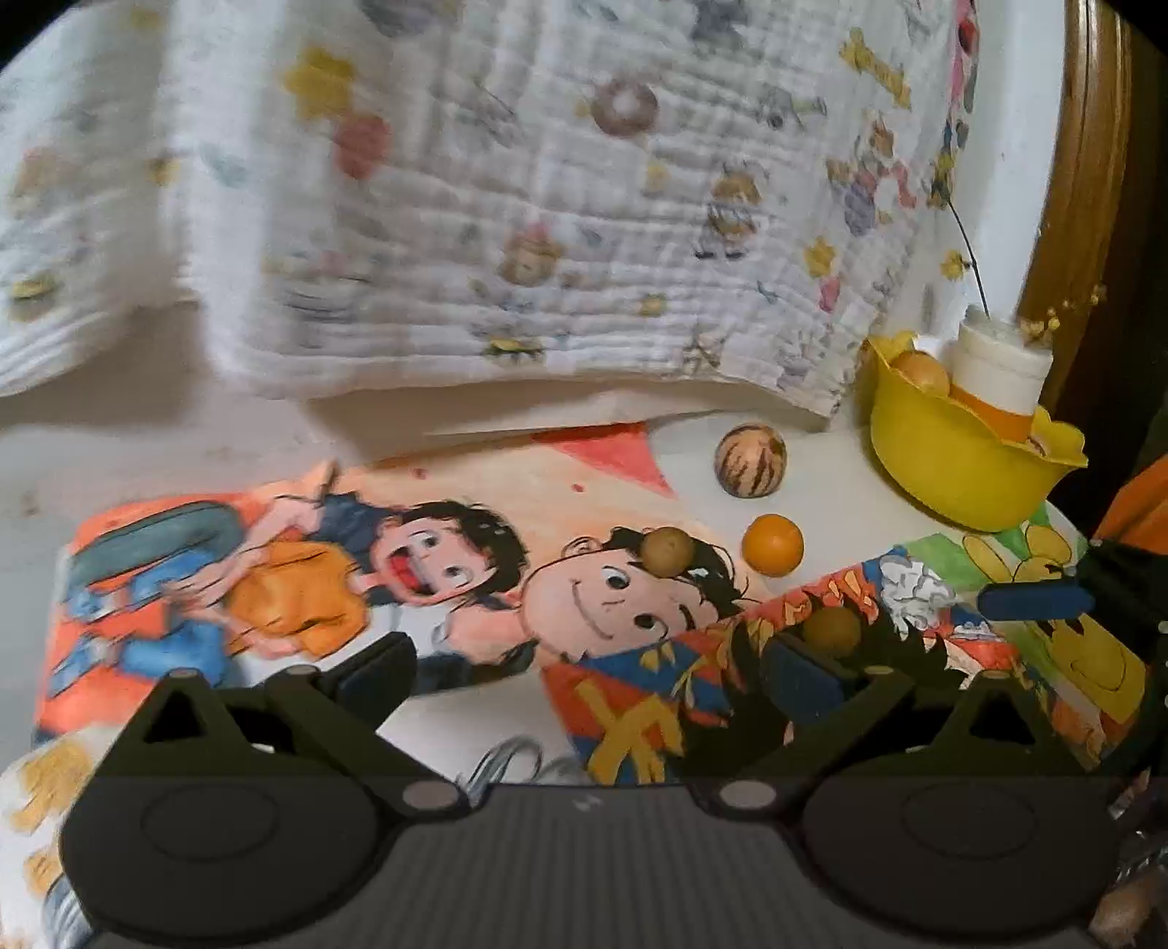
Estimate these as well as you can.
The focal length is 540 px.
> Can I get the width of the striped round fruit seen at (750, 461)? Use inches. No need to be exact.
Approx. 2 inches
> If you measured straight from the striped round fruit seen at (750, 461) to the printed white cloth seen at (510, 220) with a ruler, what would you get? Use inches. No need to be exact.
Approx. 8 inches
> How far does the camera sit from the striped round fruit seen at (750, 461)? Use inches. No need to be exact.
Approx. 13 inches
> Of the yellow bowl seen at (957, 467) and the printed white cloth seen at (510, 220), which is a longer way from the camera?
The yellow bowl
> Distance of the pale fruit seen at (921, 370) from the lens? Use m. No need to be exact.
Approx. 0.35 meters
